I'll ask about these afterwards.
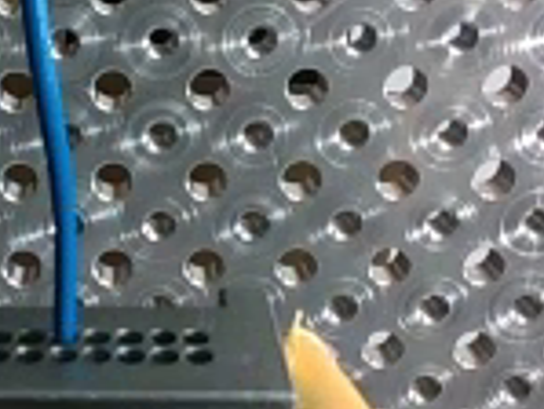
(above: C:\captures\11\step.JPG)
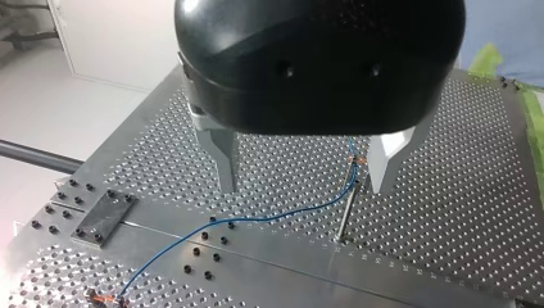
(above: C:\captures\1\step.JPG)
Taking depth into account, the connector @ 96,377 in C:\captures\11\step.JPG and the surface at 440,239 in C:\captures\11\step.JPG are 144 millimeters apart.
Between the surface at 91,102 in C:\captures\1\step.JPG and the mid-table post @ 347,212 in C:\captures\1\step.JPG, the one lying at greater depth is the surface at 91,102 in C:\captures\1\step.JPG.
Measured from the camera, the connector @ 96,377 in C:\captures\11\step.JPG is 114 millimeters away.
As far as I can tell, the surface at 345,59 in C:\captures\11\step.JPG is 230 millimeters from the camera.
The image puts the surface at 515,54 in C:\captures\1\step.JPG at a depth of 1086 millimeters.
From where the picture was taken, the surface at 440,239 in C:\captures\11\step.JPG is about 247 millimeters away.
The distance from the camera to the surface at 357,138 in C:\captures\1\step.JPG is 782 millimeters.
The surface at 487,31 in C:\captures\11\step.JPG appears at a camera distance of 232 millimeters.
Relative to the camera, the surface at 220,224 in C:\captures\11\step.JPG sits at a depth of 238 millimeters.
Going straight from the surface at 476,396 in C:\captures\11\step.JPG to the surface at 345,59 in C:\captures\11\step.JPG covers 85 millimeters.
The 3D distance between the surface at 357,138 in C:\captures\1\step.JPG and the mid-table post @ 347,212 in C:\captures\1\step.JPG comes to 251 millimeters.
